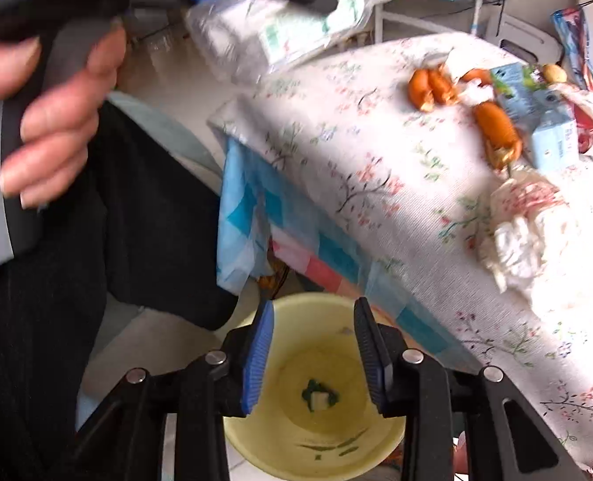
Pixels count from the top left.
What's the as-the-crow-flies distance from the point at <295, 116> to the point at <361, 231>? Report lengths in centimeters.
9.9 centimeters
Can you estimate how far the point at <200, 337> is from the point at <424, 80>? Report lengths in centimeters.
52.8 centimeters
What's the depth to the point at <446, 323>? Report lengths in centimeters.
12.4 centimeters
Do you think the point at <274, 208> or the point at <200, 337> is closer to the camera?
the point at <274, 208>
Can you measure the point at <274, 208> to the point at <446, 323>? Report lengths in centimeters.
19.3 centimeters
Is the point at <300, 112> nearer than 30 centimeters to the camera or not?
yes
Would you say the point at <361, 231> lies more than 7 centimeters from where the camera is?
yes
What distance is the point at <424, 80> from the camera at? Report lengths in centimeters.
18.0 centimeters
